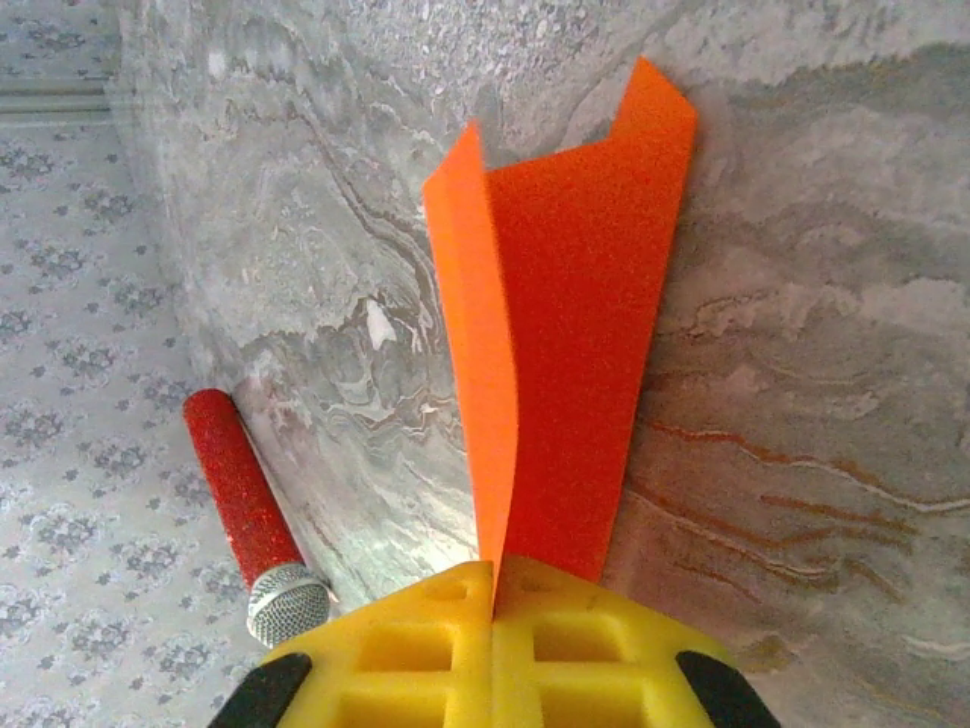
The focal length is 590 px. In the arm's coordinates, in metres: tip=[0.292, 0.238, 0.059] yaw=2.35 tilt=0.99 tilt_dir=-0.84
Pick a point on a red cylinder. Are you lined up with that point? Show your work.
Red cylinder: pixel (258, 531)
Spot straight below the gripper: (677, 495)
Gap right in the image ~ -0.301 m
Gap up in the image ~ -0.189 m
Image right, in the arm's axes = (cos(yaw), sin(yaw)) = (cos(2.35), sin(2.35)) = (-0.703, 0.711)
Image up, in the arm's axes = (-sin(yaw), cos(yaw)) = (-0.711, -0.703)
Move = gap right * image right + gap up * image up = -0.301 * (-0.703, 0.711) + (-0.189) * (-0.711, -0.703) = (0.346, -0.081) m
New position = tip + move = (0.292, 0.238) + (0.346, -0.081) = (0.638, 0.157) m
Length of the move = sqrt(0.346**2 + (-0.081)**2) = 0.355 m
Lined up (within 0.02 m)? 0.355 >= 0.02, so no
